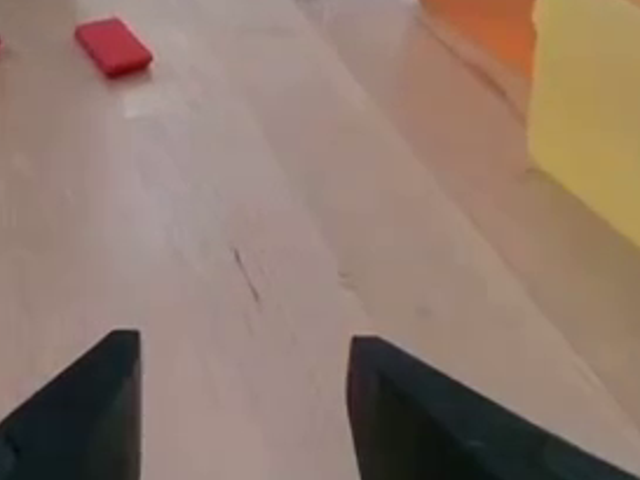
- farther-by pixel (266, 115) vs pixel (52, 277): 7.6cm
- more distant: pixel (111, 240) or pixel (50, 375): Pixel (111, 240)
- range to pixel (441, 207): 25.2cm
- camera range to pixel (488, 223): 24.7cm
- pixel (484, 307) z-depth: 21.9cm
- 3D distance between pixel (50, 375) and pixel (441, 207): 13.3cm
